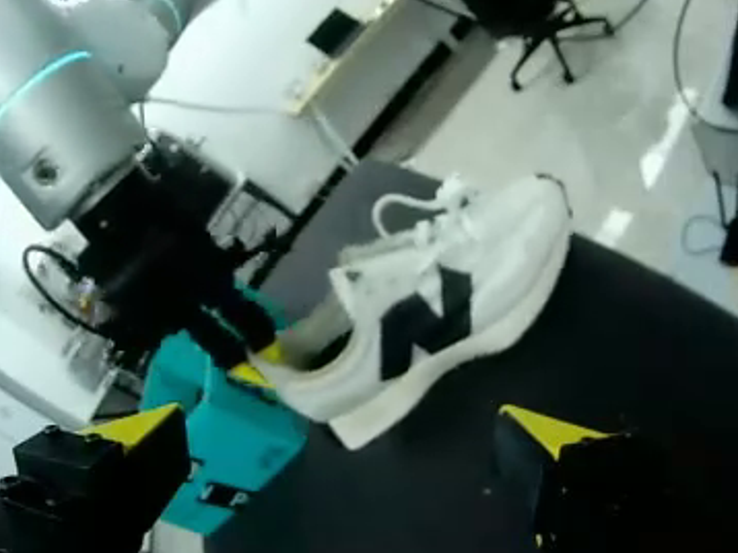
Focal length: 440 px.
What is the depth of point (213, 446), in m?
0.51
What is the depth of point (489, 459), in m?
0.33
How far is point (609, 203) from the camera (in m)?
1.26
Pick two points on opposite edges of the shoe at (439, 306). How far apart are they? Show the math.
Physical size ≈ 13.6 cm
Opposite edges: (363, 245), (495, 352)
Size in pixels = √((495 - 363)² + (352 - 245)²) = 170 px
